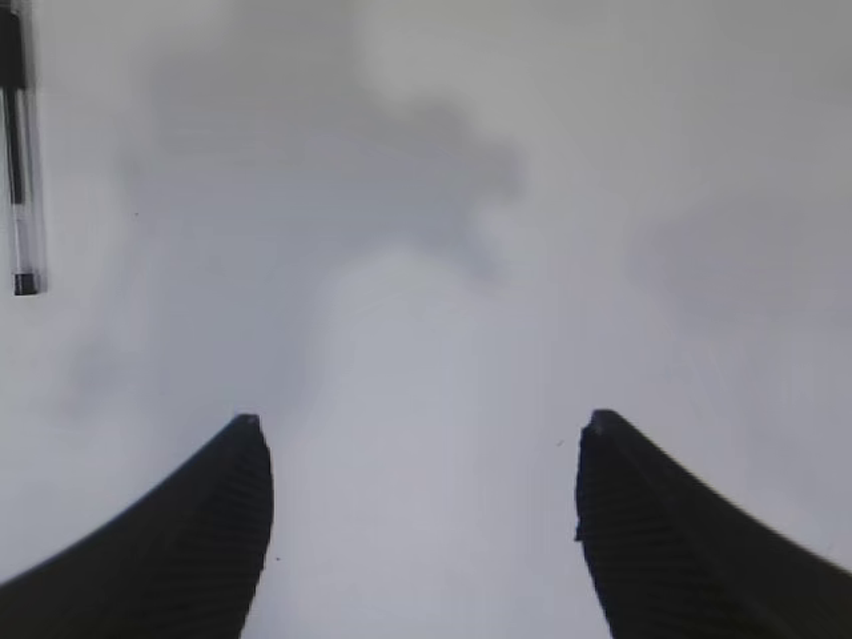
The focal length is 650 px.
Operator: How far away from the viewer does the pen near (19, 193) sit?
Robot: 10.5 inches
Operator: Relative to the hand, does the pen near (19, 193) fall on the left or right?
Robot: left
